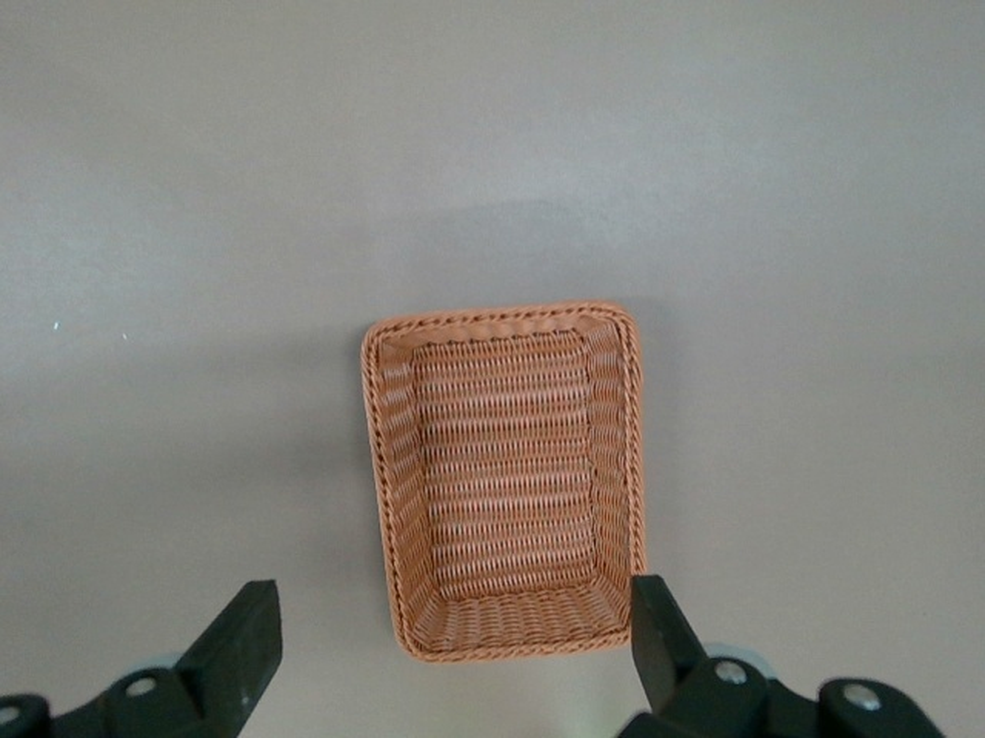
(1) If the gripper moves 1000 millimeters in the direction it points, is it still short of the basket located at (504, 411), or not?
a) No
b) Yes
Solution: a
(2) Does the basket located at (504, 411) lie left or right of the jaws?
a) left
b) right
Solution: b
